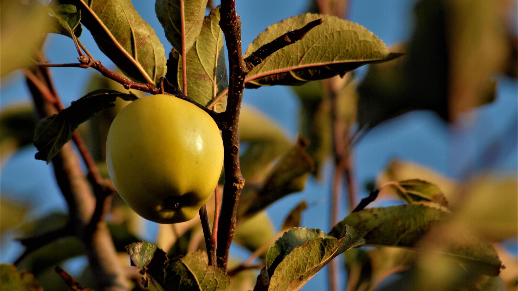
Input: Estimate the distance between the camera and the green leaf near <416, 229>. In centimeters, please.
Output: Around 44.3 cm
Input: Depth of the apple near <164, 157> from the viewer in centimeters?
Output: Around 36.6 cm
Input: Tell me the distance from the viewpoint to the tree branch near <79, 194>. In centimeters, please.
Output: Around 57.8 cm
